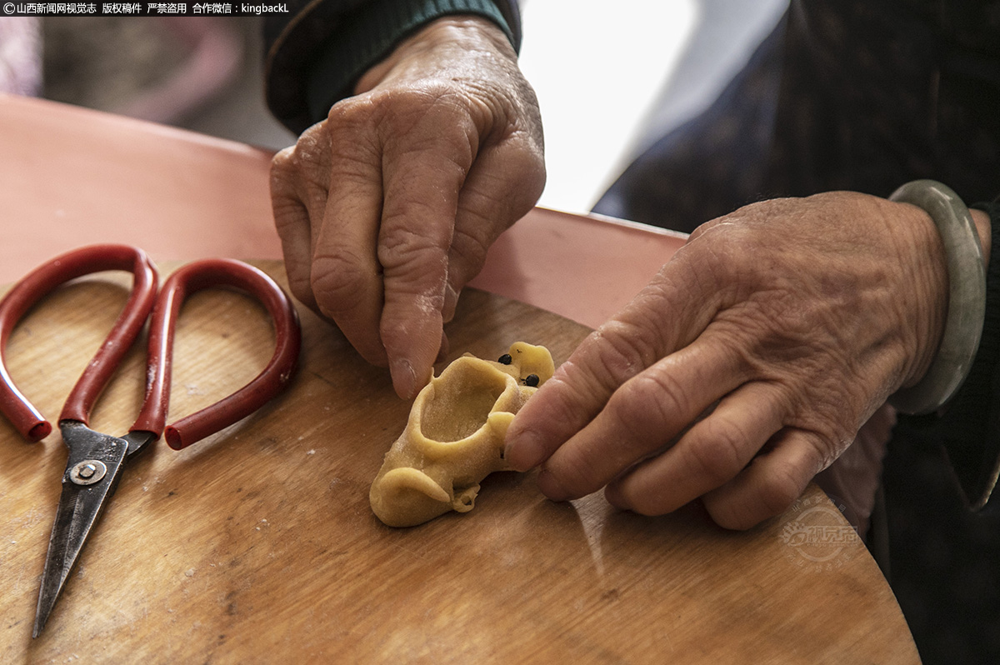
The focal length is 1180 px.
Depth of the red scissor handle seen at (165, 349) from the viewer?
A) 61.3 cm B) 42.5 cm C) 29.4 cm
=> B)
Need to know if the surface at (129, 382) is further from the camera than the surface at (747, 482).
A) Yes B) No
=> A)
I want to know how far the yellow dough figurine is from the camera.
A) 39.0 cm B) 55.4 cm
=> A)
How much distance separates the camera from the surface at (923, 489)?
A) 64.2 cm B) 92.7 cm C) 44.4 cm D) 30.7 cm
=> C)
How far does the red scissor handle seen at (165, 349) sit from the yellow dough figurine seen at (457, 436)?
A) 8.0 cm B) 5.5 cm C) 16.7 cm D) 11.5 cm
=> D)
